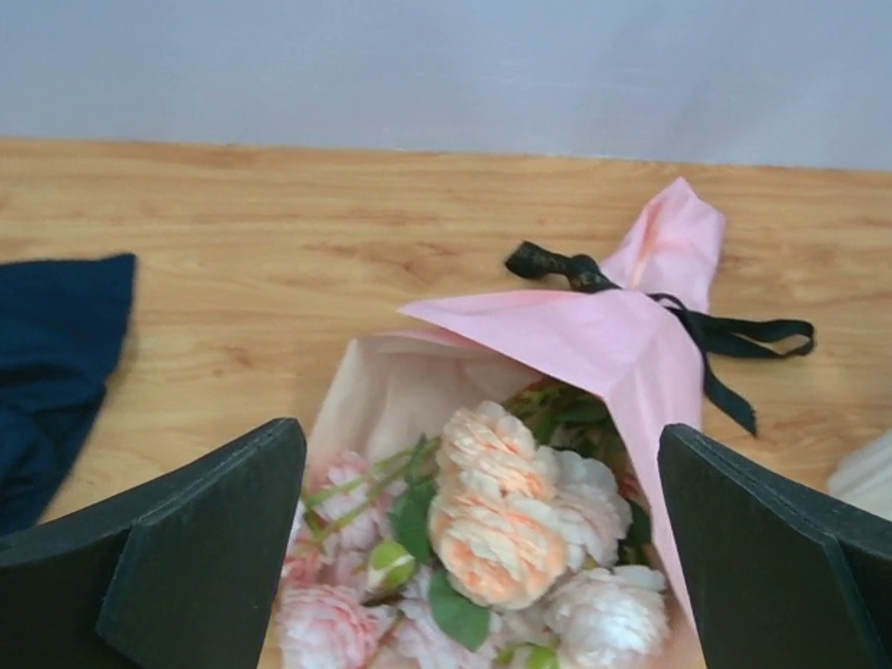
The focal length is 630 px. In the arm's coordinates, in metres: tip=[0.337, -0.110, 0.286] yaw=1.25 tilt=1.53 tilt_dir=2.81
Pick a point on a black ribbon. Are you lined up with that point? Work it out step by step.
Black ribbon: pixel (731, 338)
Spot straight below the gripper: (410, 645)
Gap right in the picture ≈ 0.254 m
Gap up in the picture ≈ 0.265 m
Picture right, in the arm's axes = (cos(yaw), sin(yaw)) = (cos(1.25), sin(1.25)) = (0.315, 0.949)
Picture up, in the arm's axes = (-sin(yaw), cos(yaw)) = (-0.949, 0.315)
Move = gap right × picture right + gap up × picture up = 0.254 × (0.315, 0.949) + 0.265 × (-0.949, 0.315) = (-0.171, 0.325) m
Goal = tip + move = (0.337, -0.110) + (-0.171, 0.325) = (0.166, 0.215) m
Length of the move = √((-0.171)² + 0.325²) = 0.367 m
Lined up (within 0.02 m)? 0.367 ≥ 0.02, so no
